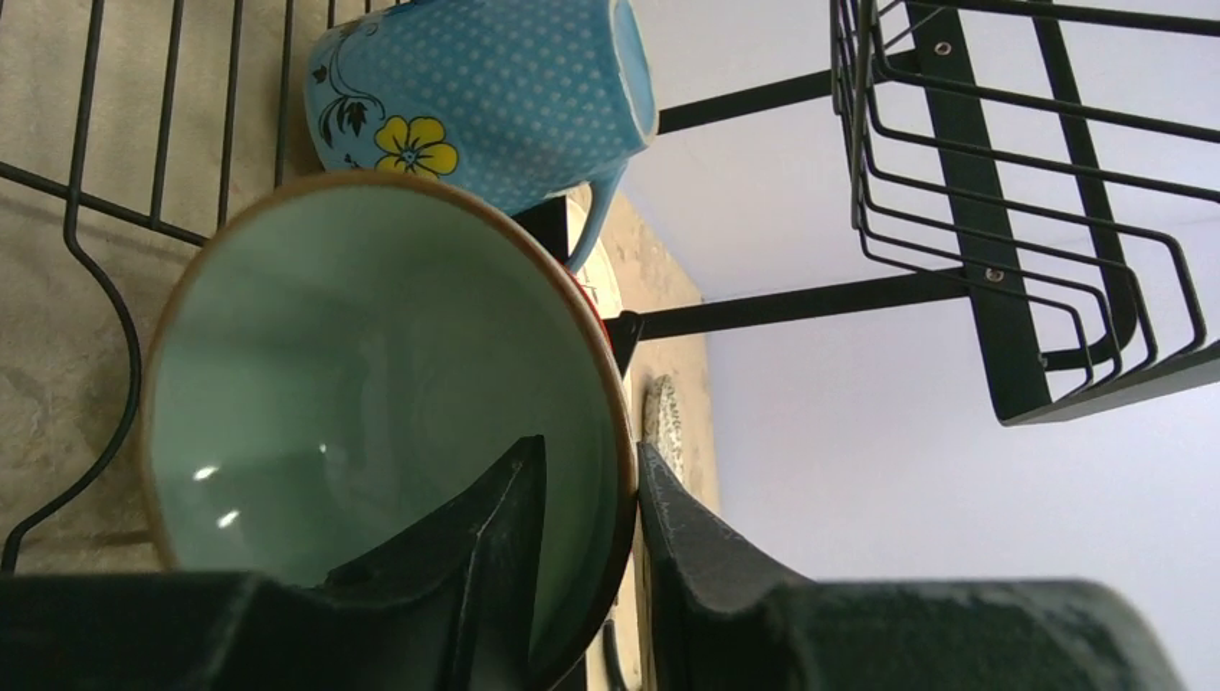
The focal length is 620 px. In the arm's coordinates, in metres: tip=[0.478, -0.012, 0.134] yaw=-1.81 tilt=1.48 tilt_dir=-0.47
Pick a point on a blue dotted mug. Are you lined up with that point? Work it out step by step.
Blue dotted mug: pixel (481, 94)
Where the gripper would land if lowered straight down: (418, 471)
Gap right in the image: about -0.020 m (measured in the arm's xy plane; from this camera angle, the point appears right of the landing spot)
Gap up in the image: about 0.115 m
Image right, in the arm's axes = (cos(yaw), sin(yaw)) = (cos(-1.81), sin(-1.81)) = (-0.237, -0.972)
Image up, in the arm's axes = (-sin(yaw), cos(yaw)) = (0.972, -0.237)
Move = gap right * image right + gap up * image up = -0.020 * (-0.237, -0.972) + 0.115 * (0.972, -0.237) = (0.117, -0.008) m
Target = tip + move = (0.478, -0.012) + (0.117, -0.008) = (0.595, -0.020) m
Distance to move = sqrt(0.117^2 + (-0.008)^2) = 0.117 m
Lined up (within 0.02 m)? 0.117 >= 0.02, so no
